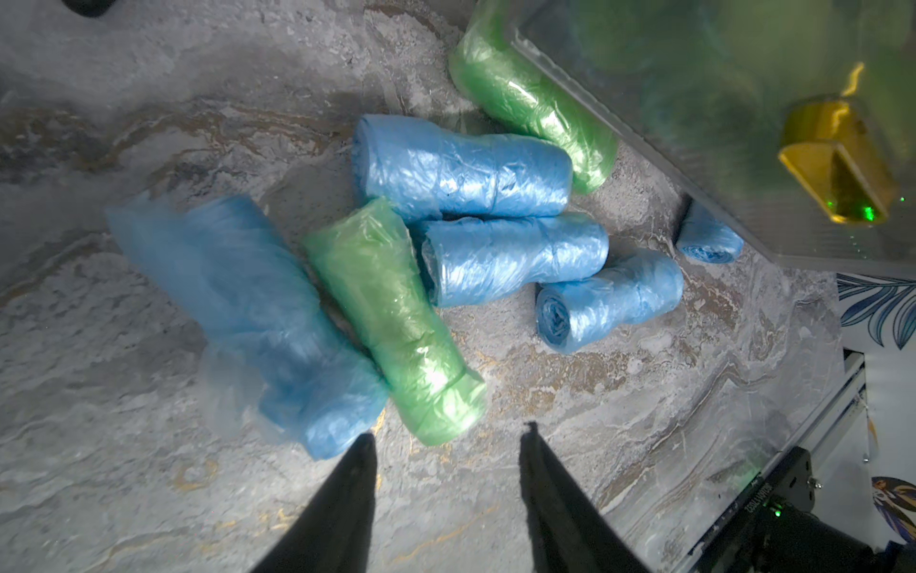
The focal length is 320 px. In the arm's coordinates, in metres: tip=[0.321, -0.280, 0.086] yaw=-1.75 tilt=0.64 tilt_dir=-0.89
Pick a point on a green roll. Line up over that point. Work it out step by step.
Green roll: at (396, 318)
Spot straight below the gripper: (399, 392)
Offset right in the image: about -0.003 m
Offset up in the image: about 0.032 m
Image right, in the arm's axes = (cos(yaw), sin(yaw)) = (cos(-1.75), sin(-1.75)) = (-0.178, -0.984)
Image up, in the arm's axes = (-sin(yaw), cos(yaw)) = (0.984, -0.178)
Move = offset right * image right + offset up * image up = -0.003 * (-0.178, -0.984) + 0.032 * (0.984, -0.178) = (0.032, -0.003) m
Target = tip + move = (0.321, -0.280) + (0.032, -0.003) = (0.353, -0.283) m
Distance to move = sqrt(0.032^2 + (-0.003)^2) = 0.032 m
Lined up before moving (within 0.02 m)? 0.032 >= 0.02, so no
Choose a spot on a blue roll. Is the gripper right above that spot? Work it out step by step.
Blue roll: at (259, 318)
Spot straight below the gripper: (399, 392)
Offset right in the image: about -0.052 m
Offset up in the image: about 0.035 m
Image right, in the arm's axes = (cos(yaw), sin(yaw)) = (cos(-1.75), sin(-1.75)) = (-0.178, -0.984)
Image up, in the arm's axes = (-sin(yaw), cos(yaw)) = (0.984, -0.178)
Move = offset right * image right + offset up * image up = -0.052 * (-0.178, -0.984) + 0.035 * (0.984, -0.178) = (0.044, 0.045) m
Target = tip + move = (0.321, -0.280) + (0.044, 0.045) = (0.365, -0.235) m
Distance to move = sqrt(0.044^2 + 0.045^2) = 0.063 m
Lined up (within 0.02 m)? 0.063 >= 0.02, so no
